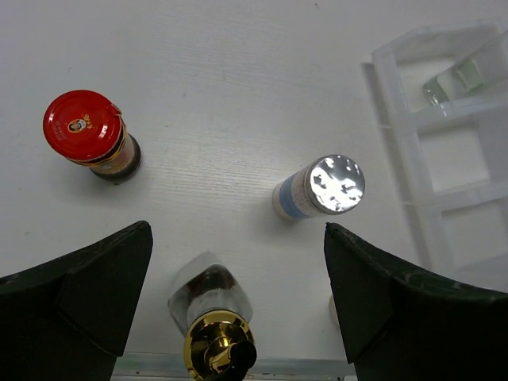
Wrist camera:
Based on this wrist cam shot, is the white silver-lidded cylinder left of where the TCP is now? No.
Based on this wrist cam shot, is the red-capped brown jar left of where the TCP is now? Yes.
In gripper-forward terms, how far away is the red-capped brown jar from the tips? 13.9 cm.
